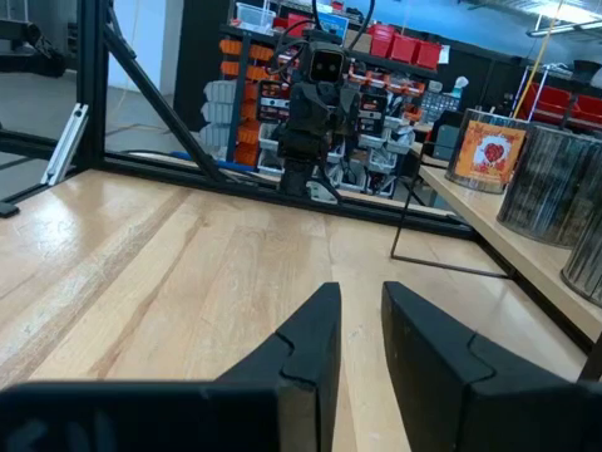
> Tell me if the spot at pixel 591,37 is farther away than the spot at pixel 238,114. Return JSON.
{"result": true}
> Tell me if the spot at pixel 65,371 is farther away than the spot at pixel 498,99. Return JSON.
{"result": false}
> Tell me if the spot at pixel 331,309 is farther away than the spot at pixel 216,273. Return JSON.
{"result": false}
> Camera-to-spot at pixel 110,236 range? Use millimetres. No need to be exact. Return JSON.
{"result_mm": 507}
